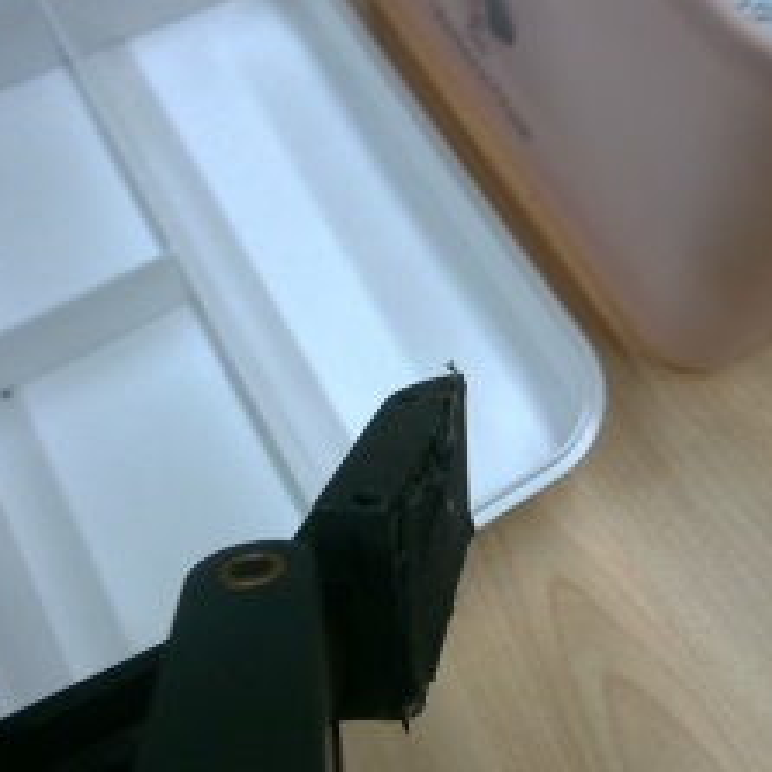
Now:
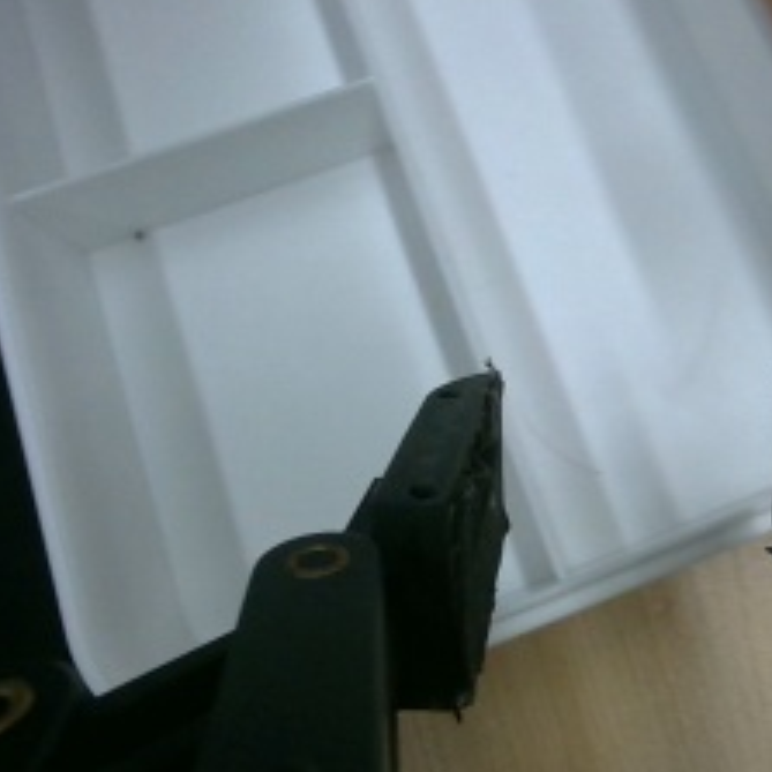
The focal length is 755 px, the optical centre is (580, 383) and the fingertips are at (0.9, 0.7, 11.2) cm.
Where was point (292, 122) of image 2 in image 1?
[121, 287]
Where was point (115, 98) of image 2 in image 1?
out of view
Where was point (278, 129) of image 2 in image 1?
[108, 295]
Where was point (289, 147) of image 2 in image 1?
[119, 307]
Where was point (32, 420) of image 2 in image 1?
out of view
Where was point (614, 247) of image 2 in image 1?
[384, 339]
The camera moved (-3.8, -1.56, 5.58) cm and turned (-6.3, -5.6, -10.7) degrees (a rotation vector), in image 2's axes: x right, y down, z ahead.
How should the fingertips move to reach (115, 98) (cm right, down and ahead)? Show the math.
Match in image 1: out of view, so can't triangulate
Depth ≈ 17.7 cm
Right of the camera ≈ -11.0 cm
Down from the camera ≈ -6.8 cm
From the fingertips = (right, down, depth) - fingertips = (-11.0, -6.8, 17.7) - (0.9, 0.7, 11.2) = (-11.9, -7.5, 6.5) cm
If I closed now, would that point be between the fingertips? no
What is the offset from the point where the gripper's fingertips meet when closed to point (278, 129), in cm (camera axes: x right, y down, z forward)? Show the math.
Match in image 1: (108, 295)
Lens distortion: small
With the camera's turn undone = (108, 295) rotated by (6.3, 5.6, 10.7) degrees = (226, 139)
Shift in x = 226 - 278 = -52 px
Pixels from centre = 226 - 580 = -354 px
Depth = (focal length * move right - pixels from centre * move ahead) / shift = (755 * (-3.8) - (-354) * 5.58) / (-52) = (-2869 - (-1975.32)) / (-52) = -893.68 / (-52) = 17.2 cm
Right of the camera = (x - centre x) * depth / focal length = (278 - 580) * 17.2 / 755 = -6.9 cm
Down from the camera = (y - centre y) * depth / focal length = (129 - 383) * 17.2 / 755 = -5.8 cm
From the fingertips = (right, down, depth) - fingertips = (-6.9, -5.8, 17.2) - (0.9, 0.7, 11.2) = (-7.8, -6.5, 6.0) cm
If I closed now, would that point be between the fingertips? no
